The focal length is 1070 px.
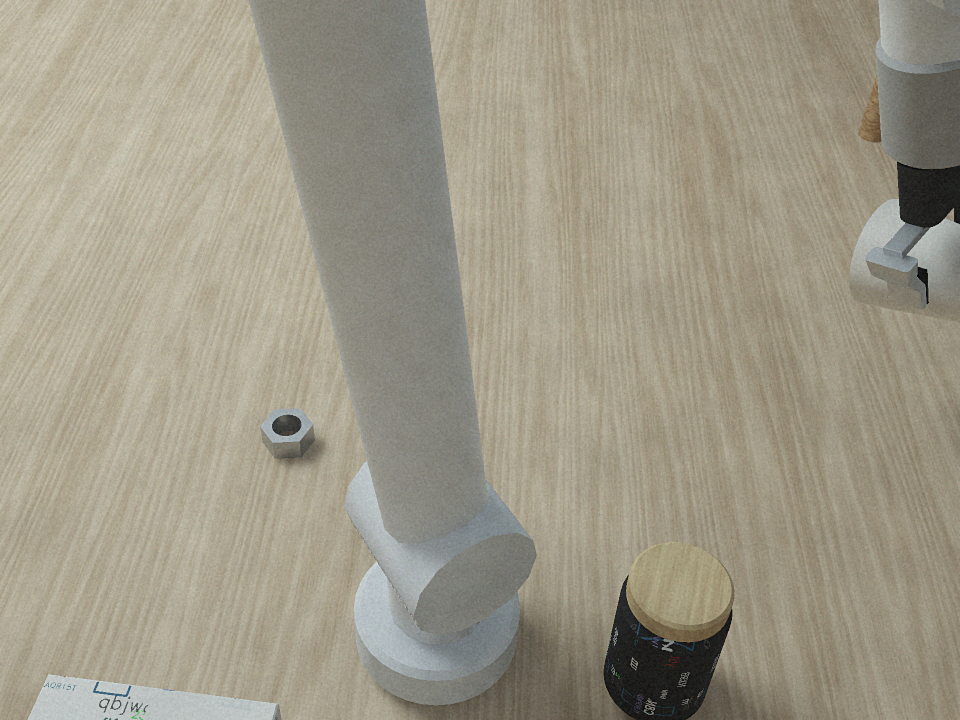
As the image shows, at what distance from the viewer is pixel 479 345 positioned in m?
0.85

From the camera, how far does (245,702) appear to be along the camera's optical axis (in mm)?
434

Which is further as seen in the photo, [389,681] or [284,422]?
[284,422]

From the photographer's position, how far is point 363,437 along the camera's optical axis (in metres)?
0.50

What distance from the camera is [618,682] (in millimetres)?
606

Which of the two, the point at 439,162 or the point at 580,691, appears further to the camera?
the point at 580,691

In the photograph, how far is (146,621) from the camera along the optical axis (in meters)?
0.65

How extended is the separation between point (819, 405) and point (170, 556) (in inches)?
19.01

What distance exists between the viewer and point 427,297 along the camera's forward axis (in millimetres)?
423

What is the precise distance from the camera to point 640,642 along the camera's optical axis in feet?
1.86

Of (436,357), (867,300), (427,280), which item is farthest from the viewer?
(867,300)

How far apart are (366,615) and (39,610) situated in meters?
0.21

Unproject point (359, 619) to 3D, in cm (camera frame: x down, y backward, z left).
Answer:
(15.1, -62.2, 7.0)

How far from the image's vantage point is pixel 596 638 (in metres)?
0.66

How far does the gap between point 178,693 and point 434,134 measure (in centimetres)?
24.7

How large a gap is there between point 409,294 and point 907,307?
42.8 centimetres

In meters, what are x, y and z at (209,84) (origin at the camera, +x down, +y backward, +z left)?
(-0.290, -1.128, 0.285)

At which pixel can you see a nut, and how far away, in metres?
(290, 442), 0.743 metres
